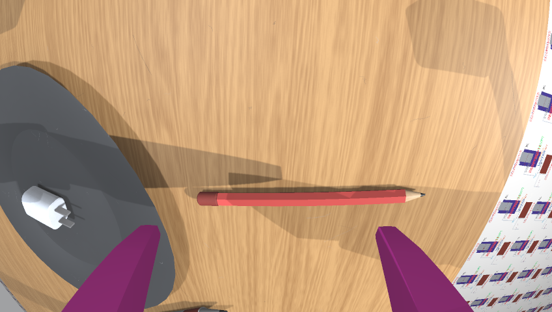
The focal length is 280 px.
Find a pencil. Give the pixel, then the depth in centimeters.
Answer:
(306, 198), 15.2 centimeters

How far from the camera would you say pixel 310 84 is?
0.131m

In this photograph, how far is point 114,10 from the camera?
0.124 meters

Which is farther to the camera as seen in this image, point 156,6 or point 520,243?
point 520,243

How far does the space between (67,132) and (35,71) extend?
0.049 metres

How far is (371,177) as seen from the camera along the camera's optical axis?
0.149 metres

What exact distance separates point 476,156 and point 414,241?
0.069 metres

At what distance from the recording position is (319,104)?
0.135m

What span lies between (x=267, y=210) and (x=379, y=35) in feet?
0.381

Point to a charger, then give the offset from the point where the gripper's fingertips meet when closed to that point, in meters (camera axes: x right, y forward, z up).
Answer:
(46, 207), offset (-0.187, 0.060, -0.010)

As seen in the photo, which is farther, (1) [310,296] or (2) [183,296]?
(2) [183,296]

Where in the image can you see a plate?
(75,173)

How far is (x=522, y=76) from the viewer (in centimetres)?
10.8

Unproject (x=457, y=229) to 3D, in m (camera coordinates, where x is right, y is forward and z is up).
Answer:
(0.121, 0.156, -0.049)

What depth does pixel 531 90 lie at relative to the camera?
4.30 inches

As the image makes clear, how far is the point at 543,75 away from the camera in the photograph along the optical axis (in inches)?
25.20

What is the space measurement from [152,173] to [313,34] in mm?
128

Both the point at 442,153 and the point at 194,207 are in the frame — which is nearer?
the point at 442,153

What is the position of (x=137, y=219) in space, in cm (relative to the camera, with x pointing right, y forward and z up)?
(-9.6, 17.5, -4.4)

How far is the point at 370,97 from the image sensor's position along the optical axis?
12.9cm
